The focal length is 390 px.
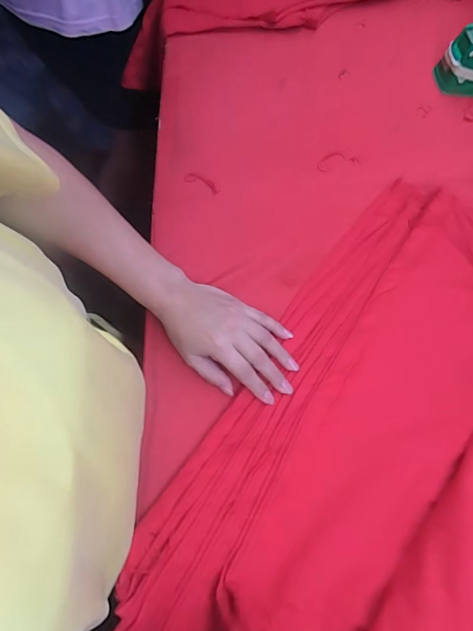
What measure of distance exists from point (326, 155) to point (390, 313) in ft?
0.731

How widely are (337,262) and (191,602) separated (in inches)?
14.27

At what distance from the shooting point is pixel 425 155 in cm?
47.9

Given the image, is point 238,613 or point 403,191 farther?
point 403,191

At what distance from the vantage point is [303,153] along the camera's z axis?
0.485m

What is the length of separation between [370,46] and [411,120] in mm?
140

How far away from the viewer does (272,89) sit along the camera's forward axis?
1.638ft

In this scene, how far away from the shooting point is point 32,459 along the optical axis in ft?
0.706

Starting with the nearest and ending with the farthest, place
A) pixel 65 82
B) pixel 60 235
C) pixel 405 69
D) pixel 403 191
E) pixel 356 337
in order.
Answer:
pixel 60 235
pixel 356 337
pixel 403 191
pixel 405 69
pixel 65 82

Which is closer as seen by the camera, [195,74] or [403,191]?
[403,191]

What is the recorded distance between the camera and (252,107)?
1.657ft

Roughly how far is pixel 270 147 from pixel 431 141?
0.716 ft

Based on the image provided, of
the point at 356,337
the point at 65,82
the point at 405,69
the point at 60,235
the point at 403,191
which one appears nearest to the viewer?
the point at 60,235

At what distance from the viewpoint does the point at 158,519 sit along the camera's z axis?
39.9 centimetres

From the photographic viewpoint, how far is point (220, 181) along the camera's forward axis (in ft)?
1.600

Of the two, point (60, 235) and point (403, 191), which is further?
point (403, 191)

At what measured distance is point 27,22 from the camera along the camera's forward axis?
591 mm

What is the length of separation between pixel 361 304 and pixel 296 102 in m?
0.295

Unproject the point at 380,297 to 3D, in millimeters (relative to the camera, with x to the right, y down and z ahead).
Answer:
(164, -23, 425)

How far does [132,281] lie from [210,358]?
0.112 metres

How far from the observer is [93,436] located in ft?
0.874

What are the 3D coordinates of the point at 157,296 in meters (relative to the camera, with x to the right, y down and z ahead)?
(-0.078, -0.024, 0.406)

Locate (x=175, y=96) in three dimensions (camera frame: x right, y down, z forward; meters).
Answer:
(-0.080, -0.305, 0.509)
